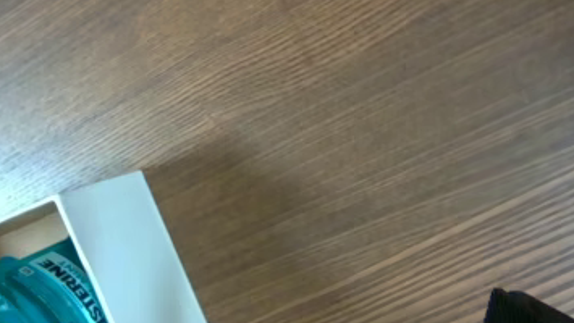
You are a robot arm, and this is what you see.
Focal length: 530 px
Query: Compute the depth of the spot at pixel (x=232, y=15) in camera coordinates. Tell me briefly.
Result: Close to 334 mm.
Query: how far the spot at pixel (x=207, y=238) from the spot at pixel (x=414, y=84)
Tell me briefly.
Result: It comes to 166 mm.
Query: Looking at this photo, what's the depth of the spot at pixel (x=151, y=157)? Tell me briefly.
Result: That's 352 mm.
